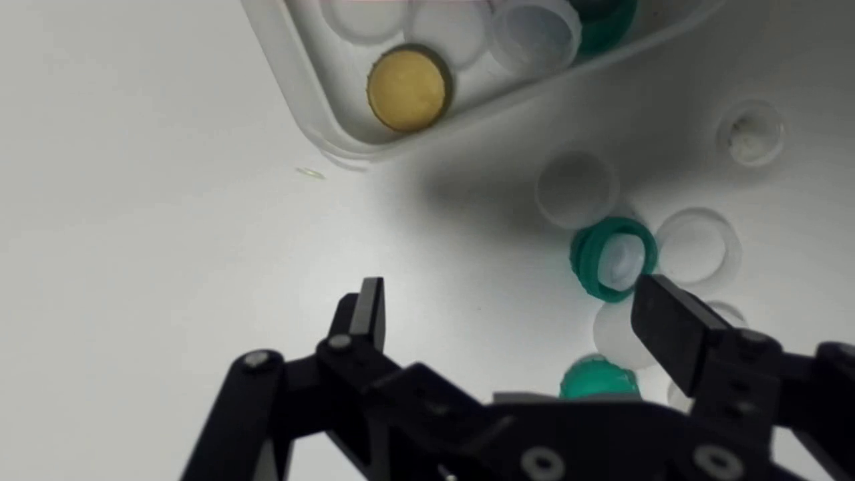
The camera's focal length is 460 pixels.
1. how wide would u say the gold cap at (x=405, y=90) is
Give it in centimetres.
Looks like 3.9 centimetres.
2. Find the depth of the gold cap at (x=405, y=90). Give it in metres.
Estimated at 0.205 metres.
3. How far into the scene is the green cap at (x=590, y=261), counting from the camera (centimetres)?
Maybe 21.3 centimetres.
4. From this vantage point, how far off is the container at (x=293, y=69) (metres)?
The container at (x=293, y=69) sits about 0.207 metres away.
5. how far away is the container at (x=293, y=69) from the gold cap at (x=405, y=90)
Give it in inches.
Approximately 2.0 inches.
